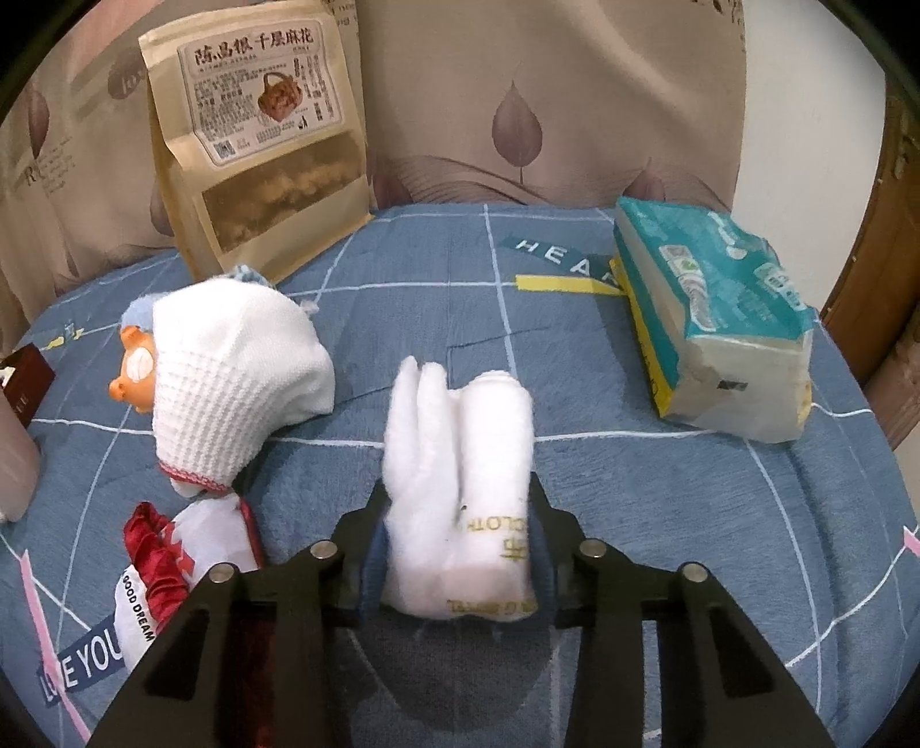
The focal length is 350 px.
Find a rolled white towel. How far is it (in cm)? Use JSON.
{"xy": [460, 489], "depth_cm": 10.4}
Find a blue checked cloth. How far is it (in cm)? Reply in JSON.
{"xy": [690, 518], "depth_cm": 11.5}
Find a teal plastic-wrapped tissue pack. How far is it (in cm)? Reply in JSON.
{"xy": [731, 323], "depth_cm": 11.5}
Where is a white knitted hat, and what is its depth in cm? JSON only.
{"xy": [230, 369], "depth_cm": 11.0}
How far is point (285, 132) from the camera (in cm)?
19.1
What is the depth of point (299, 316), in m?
0.14
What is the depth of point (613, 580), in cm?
6.5
